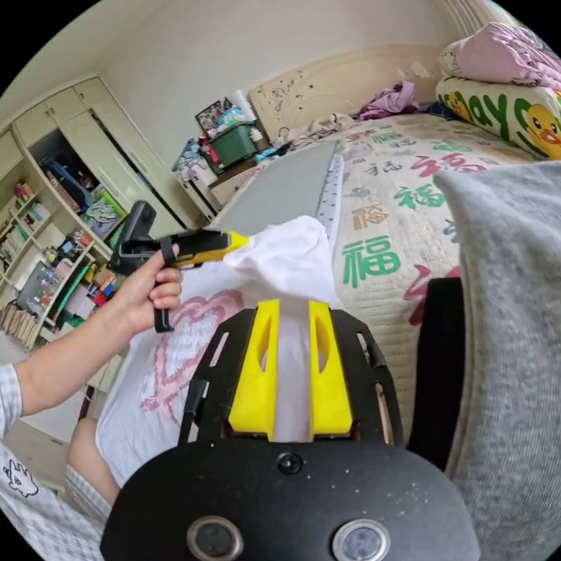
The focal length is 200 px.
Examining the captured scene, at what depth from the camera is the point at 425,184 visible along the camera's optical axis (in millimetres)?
360

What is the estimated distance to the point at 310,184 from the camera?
0.61 m

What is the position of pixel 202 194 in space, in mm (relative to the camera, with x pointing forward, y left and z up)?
(1857, 779, 862)

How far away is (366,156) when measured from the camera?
0.64 metres

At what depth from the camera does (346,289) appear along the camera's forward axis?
0.29 meters

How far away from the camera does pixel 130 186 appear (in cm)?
177.9

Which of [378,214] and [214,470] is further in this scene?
[378,214]

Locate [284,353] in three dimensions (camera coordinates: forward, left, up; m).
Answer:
(0.237, -0.005, -0.089)

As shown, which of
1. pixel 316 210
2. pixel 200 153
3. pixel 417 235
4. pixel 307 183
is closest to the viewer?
pixel 417 235

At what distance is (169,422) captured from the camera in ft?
0.82

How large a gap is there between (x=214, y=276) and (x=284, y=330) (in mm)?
286

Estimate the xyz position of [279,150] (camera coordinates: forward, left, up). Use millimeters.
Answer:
(1311, 21, 936)

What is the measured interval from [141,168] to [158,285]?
2.52 meters

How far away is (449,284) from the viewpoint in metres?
0.16

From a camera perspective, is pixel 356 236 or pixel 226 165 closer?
pixel 356 236

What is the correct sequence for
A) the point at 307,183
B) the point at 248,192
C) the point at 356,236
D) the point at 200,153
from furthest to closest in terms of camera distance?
1. the point at 200,153
2. the point at 248,192
3. the point at 307,183
4. the point at 356,236

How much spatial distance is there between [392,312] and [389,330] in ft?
0.08

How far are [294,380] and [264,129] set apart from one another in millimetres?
2057

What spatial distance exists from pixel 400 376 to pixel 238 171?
1.80 metres

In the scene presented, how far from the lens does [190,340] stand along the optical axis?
36.2 cm

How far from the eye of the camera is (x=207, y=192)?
1.83 m

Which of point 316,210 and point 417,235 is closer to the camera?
point 417,235

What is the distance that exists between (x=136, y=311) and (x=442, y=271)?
416mm
